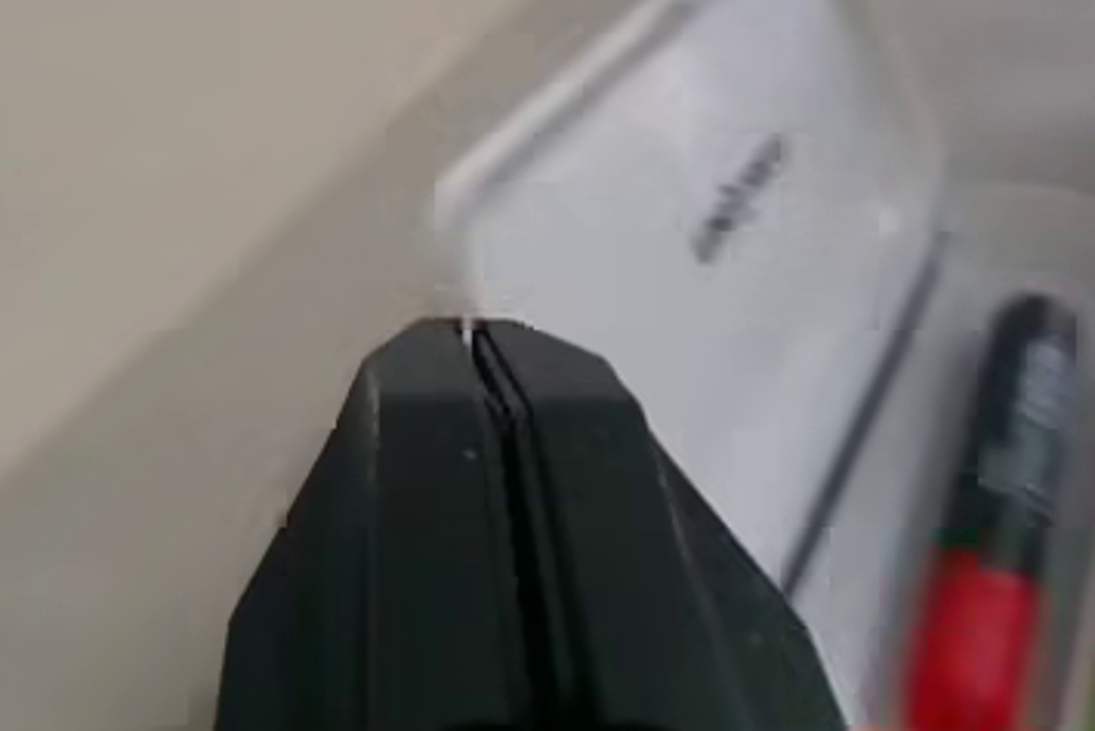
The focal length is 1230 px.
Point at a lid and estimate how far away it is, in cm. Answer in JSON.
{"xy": [704, 205], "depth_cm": 21.9}
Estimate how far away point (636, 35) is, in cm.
21.3
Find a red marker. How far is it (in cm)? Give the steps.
Position in the image: (985, 596)
Edges: (944, 517), (1047, 537)
Size in the image = sqrt((1047 - 944)^2 + (537 - 517)^2) = 105 px
Actual size ≈ 1.7 cm
Distance from the camera = focal length * actual size / size in the image = 1230 * 1.7 / 105 = 19.9 cm
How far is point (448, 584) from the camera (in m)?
0.063
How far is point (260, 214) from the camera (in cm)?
35.1
